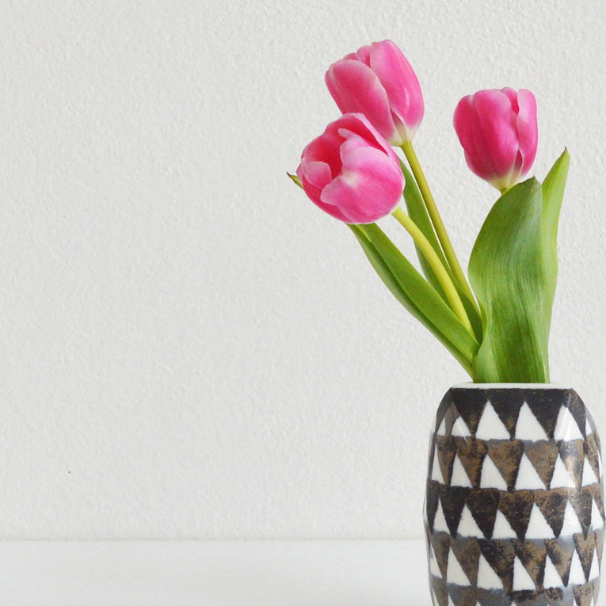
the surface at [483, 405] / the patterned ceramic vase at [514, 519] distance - 5cm
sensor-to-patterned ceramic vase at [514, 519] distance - 62cm
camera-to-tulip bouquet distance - 61cm
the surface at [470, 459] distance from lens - 63cm
